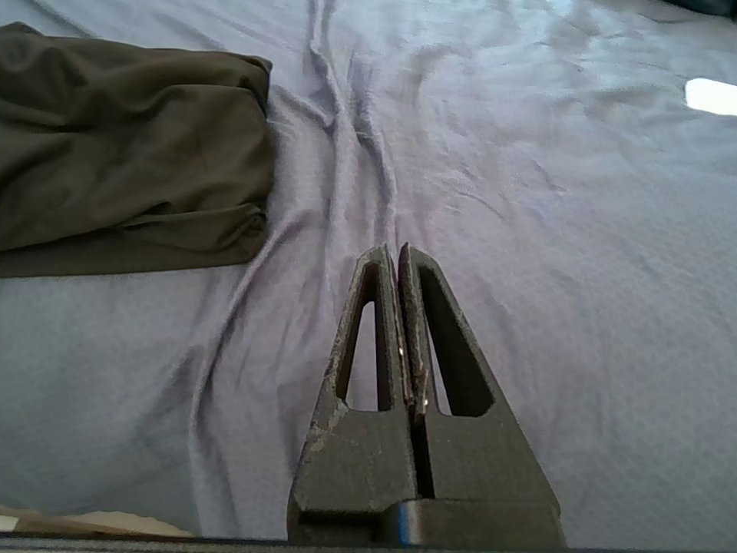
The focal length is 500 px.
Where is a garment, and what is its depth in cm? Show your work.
Position in the image: (57, 146)
Opposite edges: (66, 38), (66, 275)
Apparent span = 275 - 38 = 237 px
Real span ≈ 15.6 cm
Distance from the camera = focal length × real span / apparent span = 500 × 15.6 / 237 = 32.9 cm
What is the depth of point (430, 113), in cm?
42.3
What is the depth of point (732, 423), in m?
0.270
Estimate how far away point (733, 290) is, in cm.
31.1
